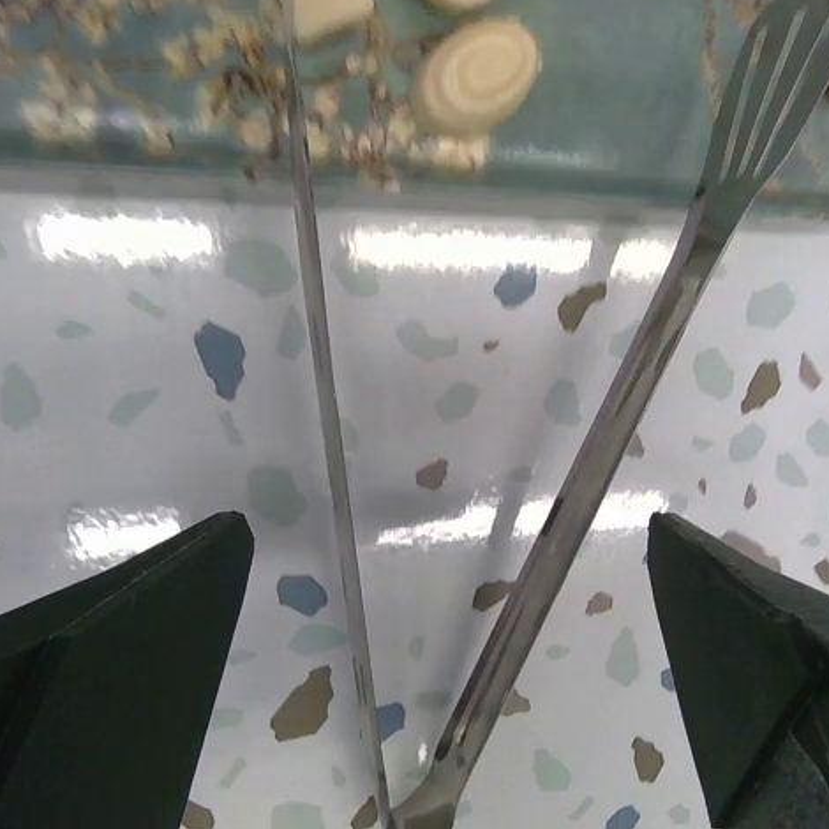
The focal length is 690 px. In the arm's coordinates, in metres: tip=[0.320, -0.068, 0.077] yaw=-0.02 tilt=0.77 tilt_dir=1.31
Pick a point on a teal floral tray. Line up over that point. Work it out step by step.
Teal floral tray: at (82, 73)
Going straight down, the gripper lands at: (406, 473)
Gap right in the picture ≈ -0.082 m
Gap up in the picture ≈ 0.105 m
Picture right, in the arm's axes = (cos(yaw), sin(yaw)) = (cos(-0.02), sin(-0.02)) = (1.000, -0.020)
Picture up, in the arm's axes = (-sin(yaw), cos(yaw)) = (0.020, 1.000)
Move = gap right × picture right + gap up × picture up = -0.082 × (1.000, -0.020) + 0.105 × (0.020, 1.000) = (-0.080, 0.107) m
Goal = tip + move = (0.320, -0.068) + (-0.080, 0.107) = (0.240, 0.039) m
Length of the move = √((-0.080)² + 0.107²) = 0.134 m
Already lined up (within 0.02 m)? 0.134 ≥ 0.02, so no
